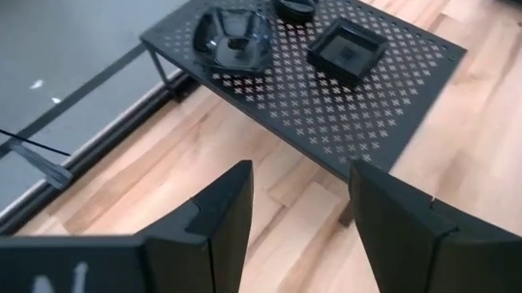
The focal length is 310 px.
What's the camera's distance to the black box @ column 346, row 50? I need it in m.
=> 0.328 meters
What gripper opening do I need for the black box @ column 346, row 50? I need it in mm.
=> 65 millimeters
